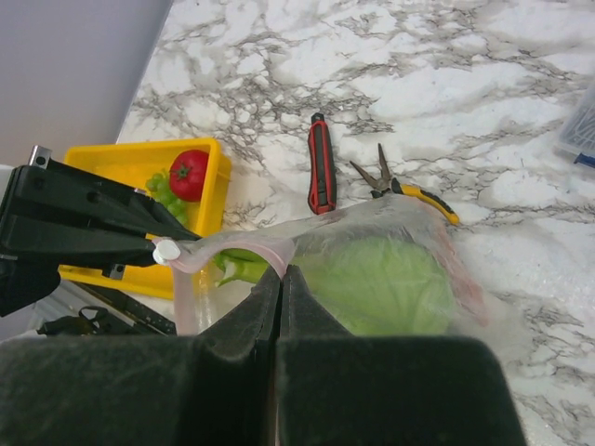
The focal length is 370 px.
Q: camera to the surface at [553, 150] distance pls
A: 41.1 centimeters
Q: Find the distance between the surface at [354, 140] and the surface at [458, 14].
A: 21.9 centimeters
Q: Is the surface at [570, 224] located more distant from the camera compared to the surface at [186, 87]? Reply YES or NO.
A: NO
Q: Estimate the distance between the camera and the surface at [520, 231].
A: 40.9 centimeters
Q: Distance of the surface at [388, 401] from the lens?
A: 3.0 centimeters
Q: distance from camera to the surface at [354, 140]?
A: 51.8 centimeters
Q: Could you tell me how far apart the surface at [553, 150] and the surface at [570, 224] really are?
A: 8.6 centimeters
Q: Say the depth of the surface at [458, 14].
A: 49.1 centimeters
